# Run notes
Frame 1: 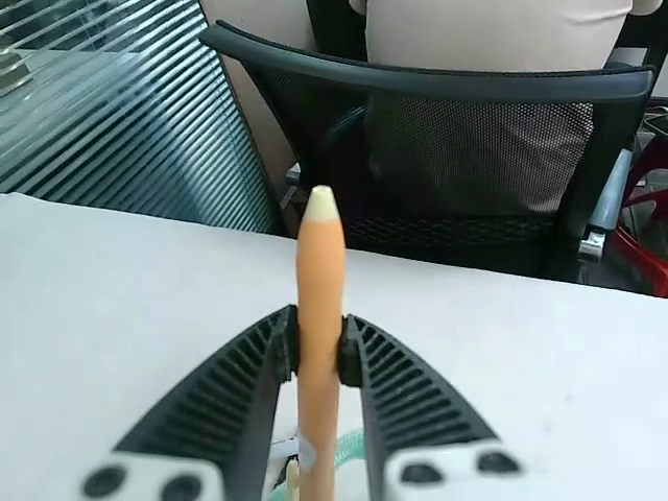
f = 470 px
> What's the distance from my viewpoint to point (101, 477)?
About 7.2 cm.
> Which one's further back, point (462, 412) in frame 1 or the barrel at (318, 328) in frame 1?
The barrel at (318, 328) in frame 1 is further.
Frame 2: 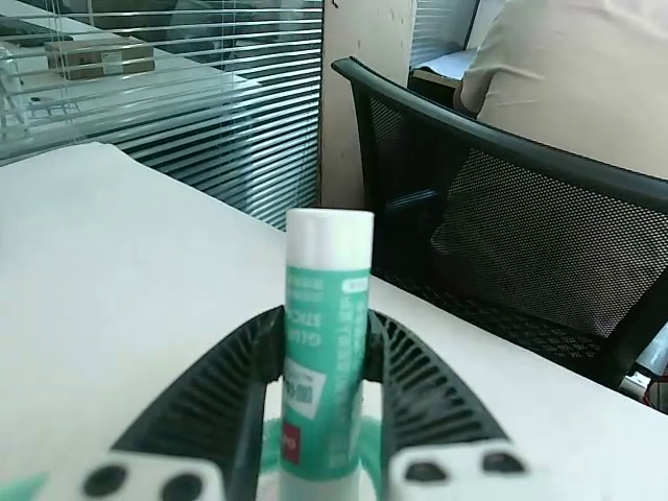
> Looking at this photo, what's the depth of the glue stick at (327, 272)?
It's about 11.9 cm away.
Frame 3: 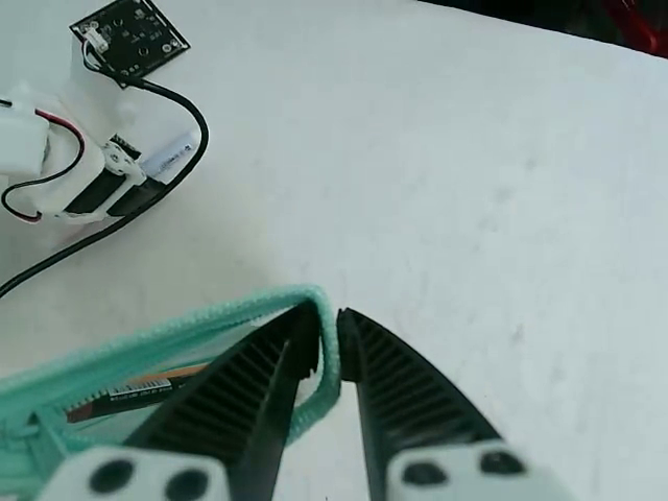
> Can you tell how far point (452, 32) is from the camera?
About 32.4 cm from the camera.
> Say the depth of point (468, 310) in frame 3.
Its depth is about 29.4 cm.
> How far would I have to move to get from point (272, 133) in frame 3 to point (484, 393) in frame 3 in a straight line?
~21.3 cm
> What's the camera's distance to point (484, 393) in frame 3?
About 28.8 cm from the camera.
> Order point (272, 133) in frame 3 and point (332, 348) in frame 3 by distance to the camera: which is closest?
Point (332, 348) in frame 3 is the nearer one.
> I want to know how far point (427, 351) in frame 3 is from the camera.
Roughly 29.4 cm from the viewpoint.
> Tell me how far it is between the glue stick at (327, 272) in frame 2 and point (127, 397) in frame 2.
Straight line: 32.0 cm.
